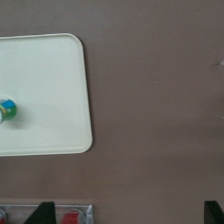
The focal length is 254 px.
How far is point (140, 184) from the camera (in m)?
0.612
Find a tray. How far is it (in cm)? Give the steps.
Position in the image: (46, 83)
Edge pixels: (8, 38), (13, 156)
Size in pixels = sqrt((13 - 8)**2 + (156 - 38)**2) = 118 px
Real size ~ 27.1 cm
Depth = focal length * real size / size in pixels = 254 * 27.1 / 118 = 58.3 cm
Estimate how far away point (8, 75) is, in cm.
55.9
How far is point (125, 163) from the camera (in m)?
0.601
